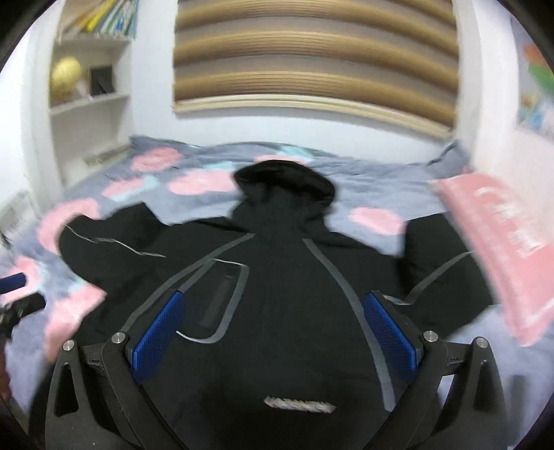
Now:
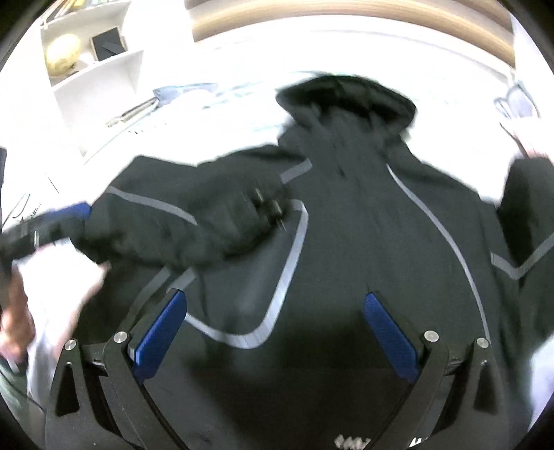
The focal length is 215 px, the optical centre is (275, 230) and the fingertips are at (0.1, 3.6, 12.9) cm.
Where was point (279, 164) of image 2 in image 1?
[229, 233]
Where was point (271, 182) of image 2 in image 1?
[222, 245]
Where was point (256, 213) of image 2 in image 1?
[210, 264]
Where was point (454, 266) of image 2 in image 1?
[348, 308]
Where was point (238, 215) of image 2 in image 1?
[196, 265]
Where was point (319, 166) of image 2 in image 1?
[257, 235]
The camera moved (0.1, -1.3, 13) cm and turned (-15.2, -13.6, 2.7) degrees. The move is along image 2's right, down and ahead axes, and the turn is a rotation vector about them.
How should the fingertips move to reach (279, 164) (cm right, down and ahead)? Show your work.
Match in image 1: (229, 233)
Lens distortion: too large to triangulate
Estimated depth ~ 30.7 cm
Right of the camera ~ 0.7 cm
Down from the camera ~ -9.7 cm
Offset = (right, down, depth) - fingertips = (0.7, -9.7, 30.7) - (0.1, 3.6, 12.9) = (0.6, -13.3, 17.8) cm
Is that point where the fingertips would close? no
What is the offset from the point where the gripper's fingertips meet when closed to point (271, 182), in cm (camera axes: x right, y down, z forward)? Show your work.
Match in image 1: (222, 245)
Lens distortion: small
Without the rotation = (222, 245) rotated by (15.2, 13.6, -2.7) degrees = (273, 189)
Shift in y = 189 - 182 = 7 px, too small to triangulate
Estimated depth ~ 28.1 cm
Right of the camera = (x - centre x) * depth / focal length = (271 - 275) * 28.1 / 215 = -0.5 cm
Down from the camera = (y - centre y) * depth / focal length = (182 - 230) * 28.1 / 215 = -6.3 cm
Offset = (right, down, depth) - fingertips = (-0.5, -6.3, 28.1) - (0.1, 3.6, 12.9) = (-0.6, -9.9, 15.2) cm
Is that point where the fingertips would close? no
